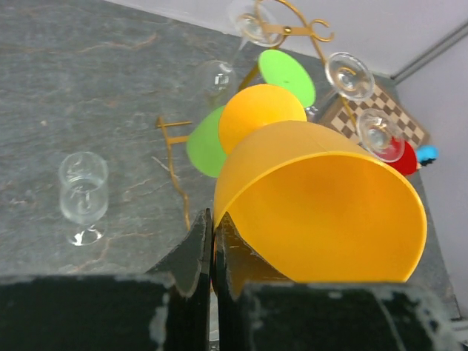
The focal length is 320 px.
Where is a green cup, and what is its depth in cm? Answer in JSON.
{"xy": [206, 153], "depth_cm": 41.8}
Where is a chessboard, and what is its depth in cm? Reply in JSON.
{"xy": [335, 120], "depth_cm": 81.4}
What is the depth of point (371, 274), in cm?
14.2
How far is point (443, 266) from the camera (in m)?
0.813
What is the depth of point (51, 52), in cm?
62.3
